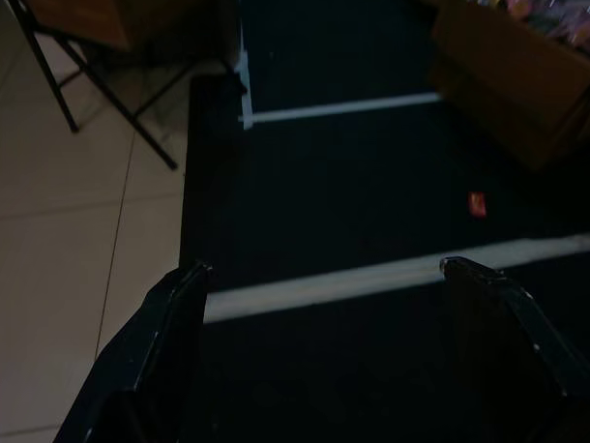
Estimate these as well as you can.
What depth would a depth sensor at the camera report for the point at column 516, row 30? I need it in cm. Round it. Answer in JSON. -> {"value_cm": 93}
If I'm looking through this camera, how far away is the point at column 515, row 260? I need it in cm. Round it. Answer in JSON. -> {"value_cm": 91}
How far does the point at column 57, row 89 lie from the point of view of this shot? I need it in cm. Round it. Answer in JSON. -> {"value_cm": 117}
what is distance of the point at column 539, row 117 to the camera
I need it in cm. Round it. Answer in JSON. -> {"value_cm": 96}
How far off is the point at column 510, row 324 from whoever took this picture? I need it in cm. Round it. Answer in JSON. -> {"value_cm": 8}
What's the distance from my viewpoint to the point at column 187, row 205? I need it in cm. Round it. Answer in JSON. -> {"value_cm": 108}
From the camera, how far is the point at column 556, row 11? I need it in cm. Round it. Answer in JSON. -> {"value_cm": 92}
